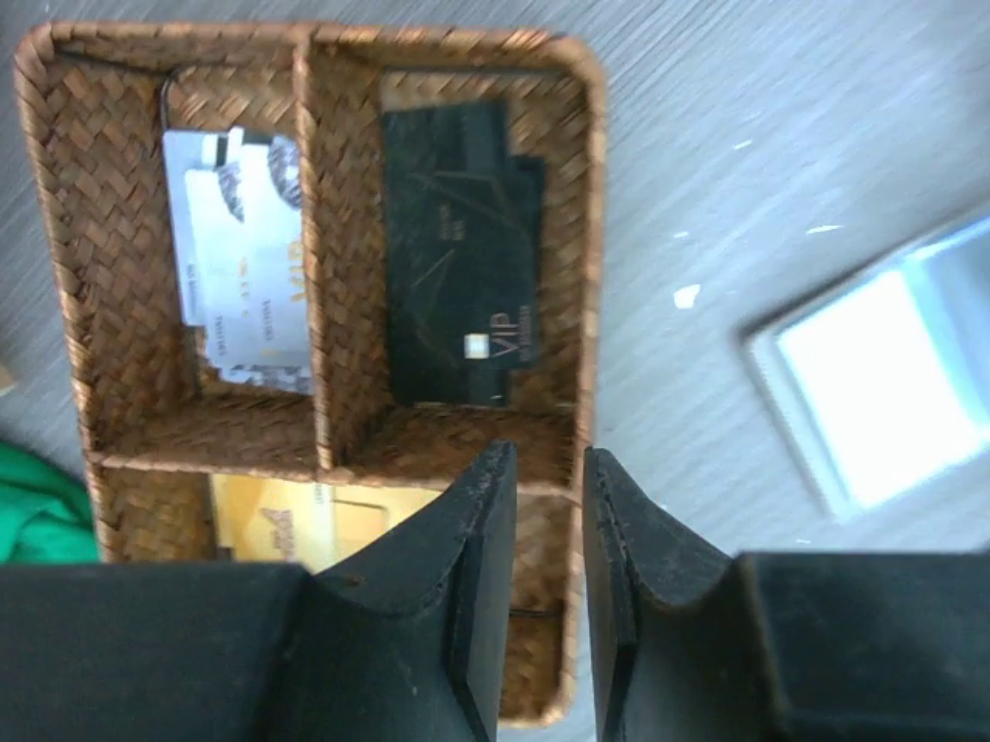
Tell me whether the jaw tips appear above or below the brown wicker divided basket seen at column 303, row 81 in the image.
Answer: below
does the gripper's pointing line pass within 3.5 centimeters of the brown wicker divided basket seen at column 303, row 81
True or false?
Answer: false
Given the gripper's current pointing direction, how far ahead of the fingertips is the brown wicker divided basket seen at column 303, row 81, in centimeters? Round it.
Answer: 12 centimeters
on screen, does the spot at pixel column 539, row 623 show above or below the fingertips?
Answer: below
